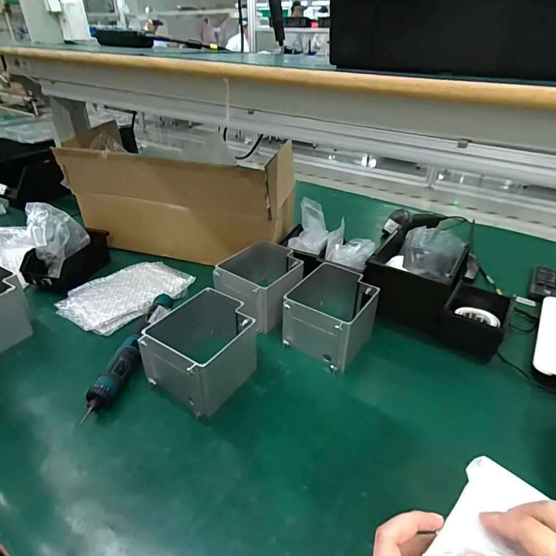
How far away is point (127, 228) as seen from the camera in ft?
3.10

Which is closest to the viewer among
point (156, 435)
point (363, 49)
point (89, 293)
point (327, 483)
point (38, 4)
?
point (363, 49)

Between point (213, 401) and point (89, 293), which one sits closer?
point (213, 401)

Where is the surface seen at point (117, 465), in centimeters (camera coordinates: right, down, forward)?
(-21.2, 24.7, 50.0)

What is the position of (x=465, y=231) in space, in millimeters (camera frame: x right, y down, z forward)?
(512, -128, 1037)

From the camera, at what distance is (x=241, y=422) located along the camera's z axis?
0.56 metres

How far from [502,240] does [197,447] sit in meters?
0.94

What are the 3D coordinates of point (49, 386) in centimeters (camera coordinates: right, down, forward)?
(-36.3, 17.3, 60.3)

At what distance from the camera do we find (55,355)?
66.3 cm

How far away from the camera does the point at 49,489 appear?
47.8 centimetres

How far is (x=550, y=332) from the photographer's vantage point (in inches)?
27.02

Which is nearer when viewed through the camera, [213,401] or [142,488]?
[142,488]

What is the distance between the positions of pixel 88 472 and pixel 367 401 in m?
0.40

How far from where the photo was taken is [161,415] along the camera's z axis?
573mm

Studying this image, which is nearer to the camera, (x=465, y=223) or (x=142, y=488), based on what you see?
(x=142, y=488)

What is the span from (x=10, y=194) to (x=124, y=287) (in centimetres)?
65.4

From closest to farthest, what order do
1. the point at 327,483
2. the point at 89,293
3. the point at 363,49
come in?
1. the point at 363,49
2. the point at 327,483
3. the point at 89,293

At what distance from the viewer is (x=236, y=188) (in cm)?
76.6

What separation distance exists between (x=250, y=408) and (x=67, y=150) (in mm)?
669

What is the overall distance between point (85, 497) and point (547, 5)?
732 millimetres

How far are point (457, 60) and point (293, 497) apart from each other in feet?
1.78

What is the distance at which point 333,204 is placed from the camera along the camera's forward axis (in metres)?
1.28

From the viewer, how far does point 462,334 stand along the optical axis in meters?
0.67
